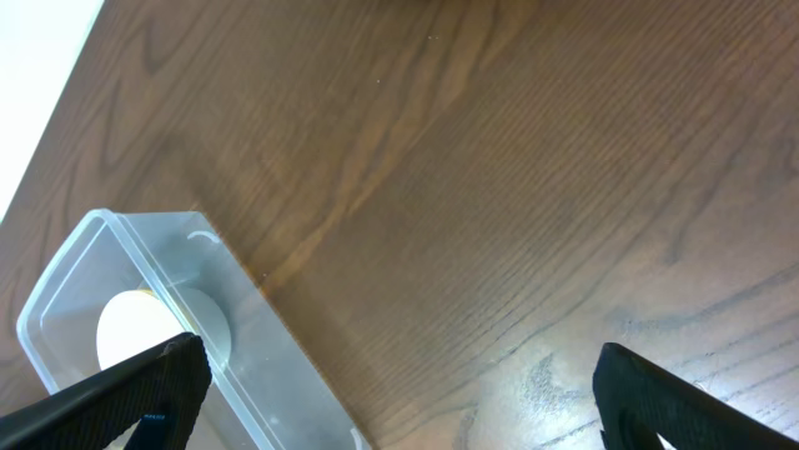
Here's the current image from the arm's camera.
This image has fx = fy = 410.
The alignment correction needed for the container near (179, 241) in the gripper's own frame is 21.9 centimetres left and 11.3 centimetres down.
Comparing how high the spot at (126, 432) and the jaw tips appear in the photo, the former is lower.
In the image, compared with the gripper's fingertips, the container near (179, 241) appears higher.
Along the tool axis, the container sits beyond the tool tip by 28.5 centimetres.
